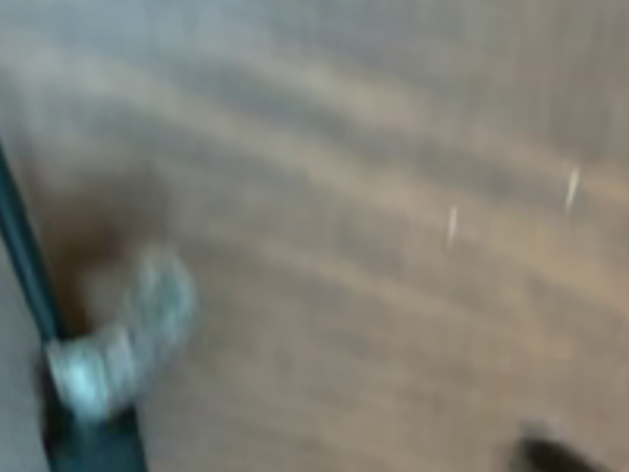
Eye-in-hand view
- which farther the spot at (95,372) or the spot at (341,432): spot at (341,432)
- which farther the spot at (265,209) or the spot at (605,265): spot at (605,265)
- which farther the spot at (482,470) or the spot at (441,64): spot at (482,470)
- the spot at (322,438) distance to camera (metres): 0.157
- distance between the spot at (95,372) and the spot at (441,64) (metres): 0.062
- range the spot at (605,265) to the spot at (341,432) (metres): 0.047
- the spot at (482,470) / the spot at (265,209) distance (metres): 0.060
